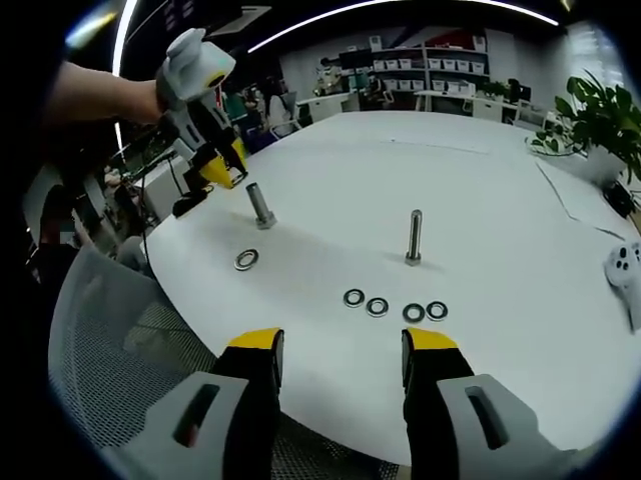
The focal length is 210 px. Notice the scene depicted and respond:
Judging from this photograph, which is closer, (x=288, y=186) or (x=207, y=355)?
(x=207, y=355)

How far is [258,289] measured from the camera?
0.720 feet

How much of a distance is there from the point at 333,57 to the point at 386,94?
1.508 m

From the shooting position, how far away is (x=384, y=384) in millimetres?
125

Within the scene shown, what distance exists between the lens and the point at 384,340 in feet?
0.503

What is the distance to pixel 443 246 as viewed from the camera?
214 millimetres

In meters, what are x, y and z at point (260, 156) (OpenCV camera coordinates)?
(-0.252, -0.281, 0.656)

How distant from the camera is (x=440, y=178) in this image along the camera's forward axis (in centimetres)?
32.8

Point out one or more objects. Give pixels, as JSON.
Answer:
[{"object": "mesh chair", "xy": [120, 350]}]

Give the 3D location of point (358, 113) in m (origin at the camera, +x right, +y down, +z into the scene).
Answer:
(0.129, -0.686, 1.012)

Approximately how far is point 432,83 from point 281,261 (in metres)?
5.612

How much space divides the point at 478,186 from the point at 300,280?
0.318m

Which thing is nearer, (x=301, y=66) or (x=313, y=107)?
(x=313, y=107)

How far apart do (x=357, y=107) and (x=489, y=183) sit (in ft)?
13.525

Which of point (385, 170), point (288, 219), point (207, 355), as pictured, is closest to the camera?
point (207, 355)

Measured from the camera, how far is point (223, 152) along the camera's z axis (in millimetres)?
242

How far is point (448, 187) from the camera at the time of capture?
302 mm

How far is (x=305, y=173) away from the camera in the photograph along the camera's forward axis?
0.439 metres
